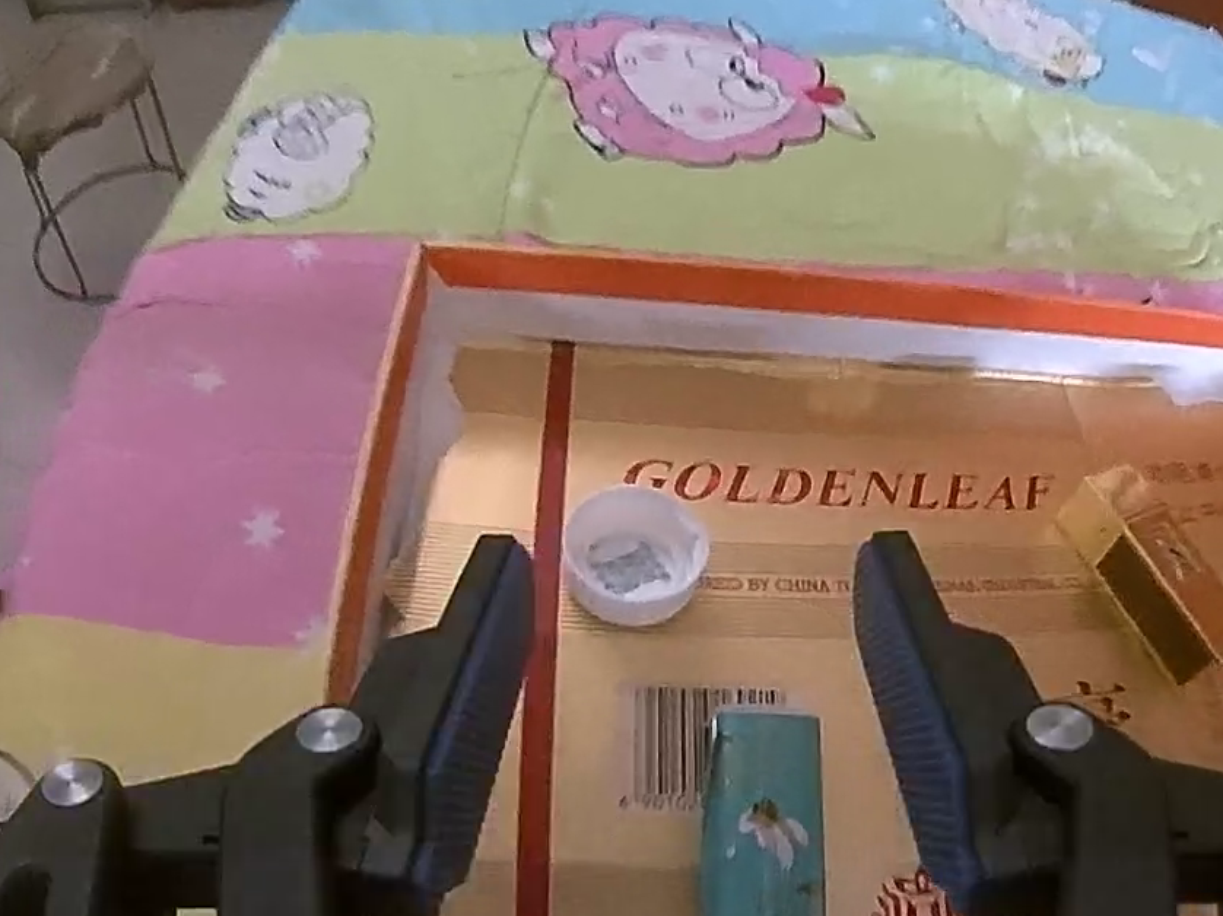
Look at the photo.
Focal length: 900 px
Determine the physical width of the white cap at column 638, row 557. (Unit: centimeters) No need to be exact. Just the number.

3

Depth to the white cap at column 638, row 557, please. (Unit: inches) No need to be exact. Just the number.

7

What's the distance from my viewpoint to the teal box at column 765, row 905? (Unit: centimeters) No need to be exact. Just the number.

14

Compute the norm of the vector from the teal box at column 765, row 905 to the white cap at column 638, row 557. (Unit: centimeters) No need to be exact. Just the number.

8

